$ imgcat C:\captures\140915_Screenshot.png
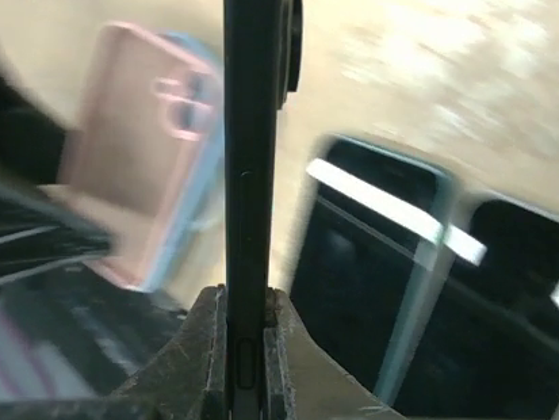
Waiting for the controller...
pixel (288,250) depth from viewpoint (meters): 0.320
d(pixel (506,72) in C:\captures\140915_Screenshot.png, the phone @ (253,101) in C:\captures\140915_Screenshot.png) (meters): 0.198
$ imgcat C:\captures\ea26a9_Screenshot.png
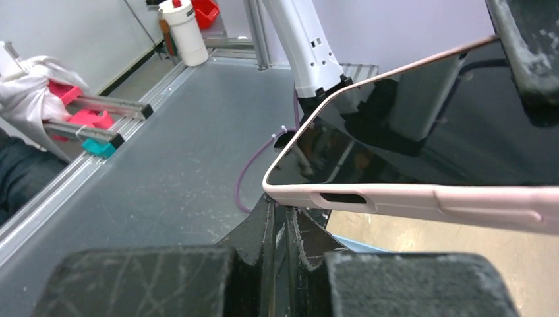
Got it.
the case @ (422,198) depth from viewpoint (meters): 0.072
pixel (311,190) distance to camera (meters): 0.103
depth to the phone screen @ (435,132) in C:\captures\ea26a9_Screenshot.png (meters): 0.084
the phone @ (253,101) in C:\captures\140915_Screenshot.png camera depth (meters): 0.082
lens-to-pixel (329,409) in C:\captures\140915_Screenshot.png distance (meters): 0.075
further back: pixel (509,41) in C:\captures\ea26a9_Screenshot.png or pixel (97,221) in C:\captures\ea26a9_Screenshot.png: pixel (97,221) in C:\captures\ea26a9_Screenshot.png
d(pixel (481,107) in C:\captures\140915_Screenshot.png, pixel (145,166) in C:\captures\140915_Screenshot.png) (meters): 0.190
